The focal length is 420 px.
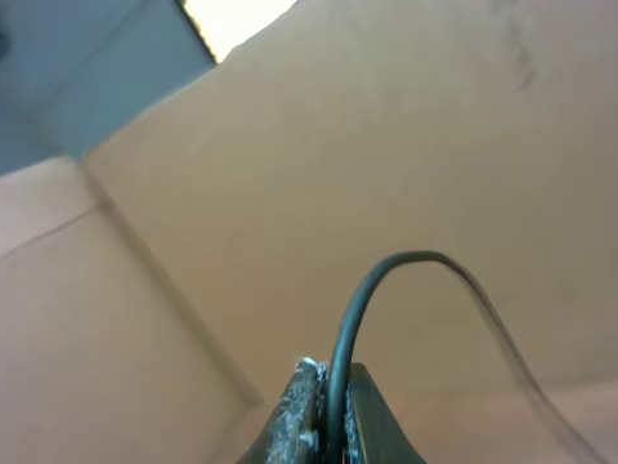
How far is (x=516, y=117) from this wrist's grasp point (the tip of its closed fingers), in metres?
0.531

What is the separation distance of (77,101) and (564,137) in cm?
224.3

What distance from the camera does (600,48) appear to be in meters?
0.443

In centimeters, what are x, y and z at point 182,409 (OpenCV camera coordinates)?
(-30.8, 43.5, 105.1)

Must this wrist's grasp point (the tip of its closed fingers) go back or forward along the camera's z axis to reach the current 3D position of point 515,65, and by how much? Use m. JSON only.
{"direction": "forward", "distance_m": 0.395}

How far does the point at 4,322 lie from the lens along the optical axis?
0.855 m

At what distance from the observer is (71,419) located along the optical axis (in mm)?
882

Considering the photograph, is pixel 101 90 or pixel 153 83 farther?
pixel 101 90

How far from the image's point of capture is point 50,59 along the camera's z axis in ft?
6.771

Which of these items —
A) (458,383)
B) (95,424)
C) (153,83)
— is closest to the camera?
(458,383)

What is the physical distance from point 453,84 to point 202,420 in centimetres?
98.2

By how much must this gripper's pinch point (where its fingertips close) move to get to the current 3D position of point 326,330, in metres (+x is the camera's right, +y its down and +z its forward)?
(0.031, 0.172, 0.782)

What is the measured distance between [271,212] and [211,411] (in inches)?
24.78

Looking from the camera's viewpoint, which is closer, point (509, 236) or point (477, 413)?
point (509, 236)

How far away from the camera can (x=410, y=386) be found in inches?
33.90

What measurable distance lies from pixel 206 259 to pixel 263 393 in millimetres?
424

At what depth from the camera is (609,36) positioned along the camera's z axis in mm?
434

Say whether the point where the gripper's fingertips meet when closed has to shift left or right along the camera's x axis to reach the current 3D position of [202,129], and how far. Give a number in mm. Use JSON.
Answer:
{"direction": "left", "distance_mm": 191}

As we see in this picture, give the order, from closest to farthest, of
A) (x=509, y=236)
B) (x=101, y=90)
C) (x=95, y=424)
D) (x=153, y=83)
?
(x=509, y=236)
(x=95, y=424)
(x=153, y=83)
(x=101, y=90)

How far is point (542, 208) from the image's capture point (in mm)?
564

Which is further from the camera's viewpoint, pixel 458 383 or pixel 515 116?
pixel 458 383

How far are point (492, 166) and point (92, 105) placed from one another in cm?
208.6

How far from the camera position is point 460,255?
2.157 ft

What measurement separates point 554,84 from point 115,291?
966 mm

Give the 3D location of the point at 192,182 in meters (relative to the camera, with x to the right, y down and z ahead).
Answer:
(-0.221, -0.095, 0.819)

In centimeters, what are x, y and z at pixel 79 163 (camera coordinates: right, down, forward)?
(-51.4, -15.5, 97.7)

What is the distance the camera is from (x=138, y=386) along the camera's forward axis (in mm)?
992
